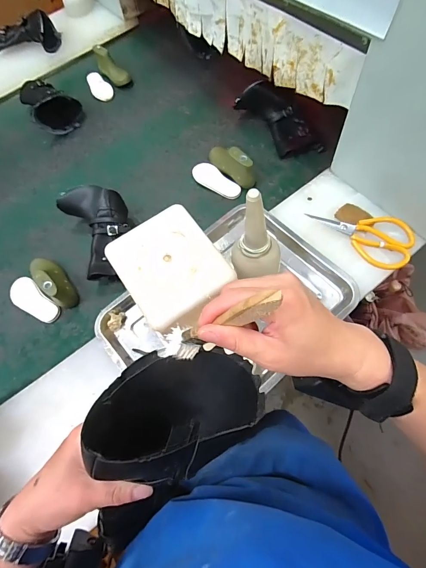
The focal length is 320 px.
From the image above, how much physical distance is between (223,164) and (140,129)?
29.5 cm

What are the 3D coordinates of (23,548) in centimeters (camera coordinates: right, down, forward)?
(-14.6, 20.4, 24.4)

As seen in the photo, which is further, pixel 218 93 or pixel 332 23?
pixel 218 93

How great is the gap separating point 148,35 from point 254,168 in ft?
2.294

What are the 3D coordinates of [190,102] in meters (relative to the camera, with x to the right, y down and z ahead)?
(-0.063, -0.516, 0.901)

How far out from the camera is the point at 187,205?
2.427 ft

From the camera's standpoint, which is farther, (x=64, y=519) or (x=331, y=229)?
(x=331, y=229)

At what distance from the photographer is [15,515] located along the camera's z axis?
0.249m

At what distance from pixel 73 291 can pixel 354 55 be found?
0.646 meters

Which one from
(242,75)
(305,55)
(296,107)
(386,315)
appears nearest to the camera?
(305,55)

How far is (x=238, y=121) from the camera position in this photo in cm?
82.4

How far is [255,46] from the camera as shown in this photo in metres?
0.653

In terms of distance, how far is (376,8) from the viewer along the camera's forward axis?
1.364 ft

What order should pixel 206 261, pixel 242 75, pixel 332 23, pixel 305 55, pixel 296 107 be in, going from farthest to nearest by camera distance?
pixel 242 75 → pixel 296 107 → pixel 305 55 → pixel 332 23 → pixel 206 261

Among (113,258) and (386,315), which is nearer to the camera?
(113,258)

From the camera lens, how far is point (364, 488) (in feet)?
3.604

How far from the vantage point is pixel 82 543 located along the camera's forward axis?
286 millimetres

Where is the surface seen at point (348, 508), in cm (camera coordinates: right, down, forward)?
(13.7, 22.7, 32.0)

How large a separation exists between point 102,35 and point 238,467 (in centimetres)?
126.2

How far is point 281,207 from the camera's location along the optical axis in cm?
65.1

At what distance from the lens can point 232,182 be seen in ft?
2.432

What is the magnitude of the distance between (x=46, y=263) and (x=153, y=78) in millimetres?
674

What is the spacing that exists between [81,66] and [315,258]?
95.6 centimetres
